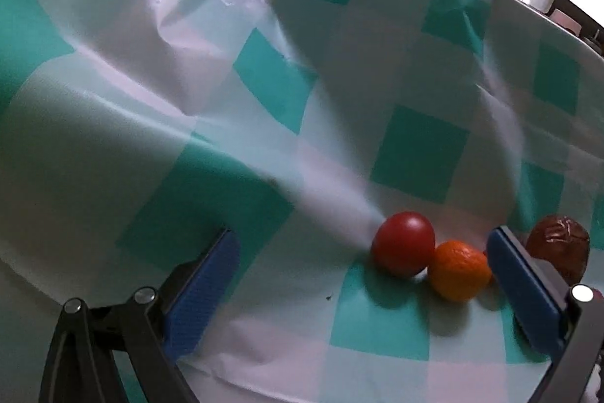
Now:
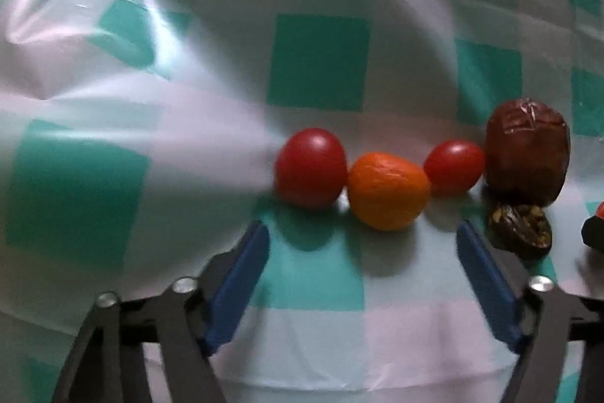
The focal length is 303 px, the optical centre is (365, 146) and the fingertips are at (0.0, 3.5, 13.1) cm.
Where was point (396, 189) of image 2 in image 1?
[474, 272]
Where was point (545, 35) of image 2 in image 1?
[584, 163]
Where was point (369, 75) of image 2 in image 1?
[455, 175]
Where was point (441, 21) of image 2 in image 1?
[515, 142]
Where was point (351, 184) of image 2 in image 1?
[440, 261]
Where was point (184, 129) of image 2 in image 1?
[308, 184]
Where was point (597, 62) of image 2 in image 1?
out of view
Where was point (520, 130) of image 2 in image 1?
[558, 240]
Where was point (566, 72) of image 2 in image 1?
[592, 196]
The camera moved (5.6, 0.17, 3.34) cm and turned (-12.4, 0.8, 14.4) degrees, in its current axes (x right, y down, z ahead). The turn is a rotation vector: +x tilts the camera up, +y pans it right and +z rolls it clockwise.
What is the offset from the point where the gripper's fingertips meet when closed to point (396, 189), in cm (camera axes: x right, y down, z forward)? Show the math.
In image 1: (474, 272)
Lens distortion: too large to triangulate
Depth by eye ≈ 13.3 cm
Right of the camera = (x − centre x) × depth / focal length = (396 − 365) × 13.3 / 303 = 1.4 cm
Down from the camera = (y − centre y) × depth / focal length = (189 − 146) × 13.3 / 303 = 1.9 cm
From the fingertips = (right, down, depth) − fingertips = (1.4, 1.9, 13.3) − (0.0, 3.5, 13.1) = (1.4, -1.6, 0.2) cm
If I closed now, would that point be between the fingertips? maybe
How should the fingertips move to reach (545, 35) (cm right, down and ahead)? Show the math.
In image 1: (584, 163)
Lens distortion: too large to triangulate
Depth by eye ≈ 19.5 cm
Right of the camera ≈ 14.1 cm
Down from the camera ≈ -8.7 cm
From the fingertips = (right, down, depth) − fingertips = (14.1, -8.7, 19.5) − (0.0, 3.5, 13.1) = (14.1, -12.2, 6.4) cm
If I closed now, would that point be between the fingertips? no
